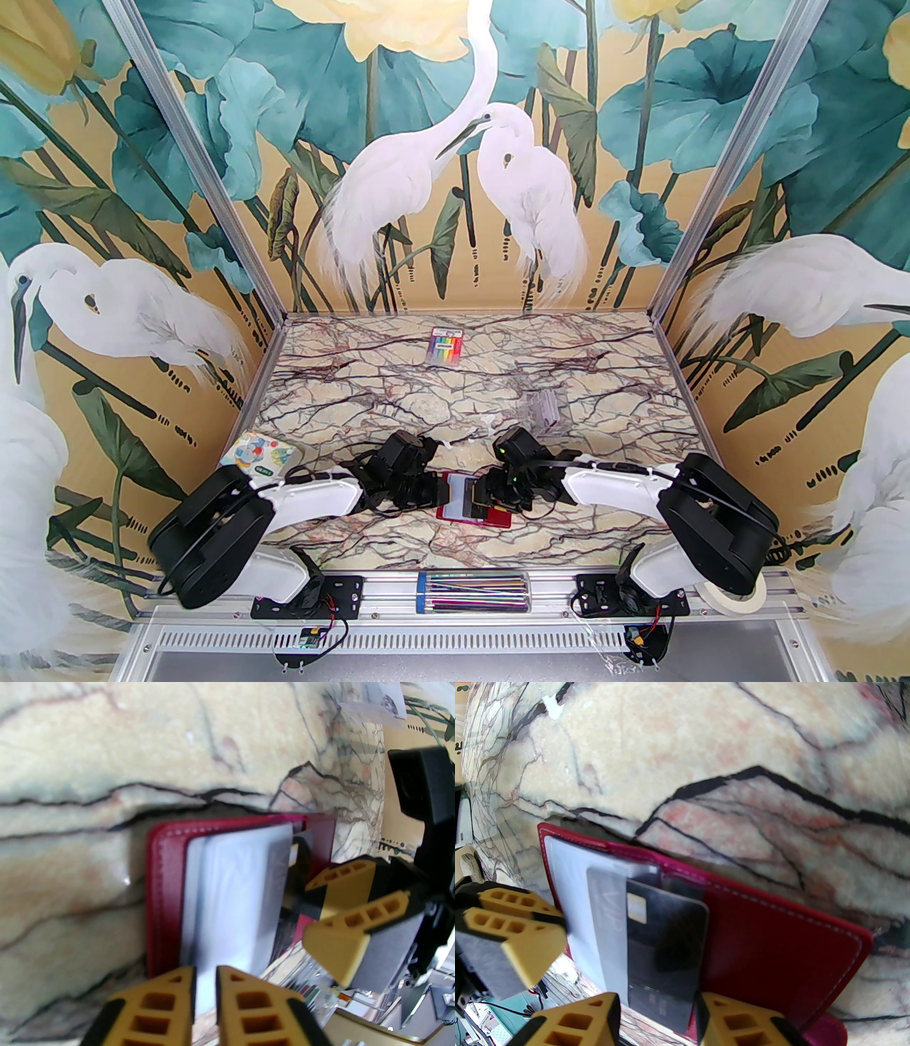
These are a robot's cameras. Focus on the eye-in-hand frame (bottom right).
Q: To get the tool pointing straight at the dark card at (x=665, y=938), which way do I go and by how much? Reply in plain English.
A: Needs 0 mm left and 20 mm up to point at the dark card at (x=665, y=938).
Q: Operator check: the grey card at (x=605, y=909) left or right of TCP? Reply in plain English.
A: It's left for the grey card at (x=605, y=909).
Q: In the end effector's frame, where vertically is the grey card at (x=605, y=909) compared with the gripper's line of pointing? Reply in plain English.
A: I'd say 20 mm up.
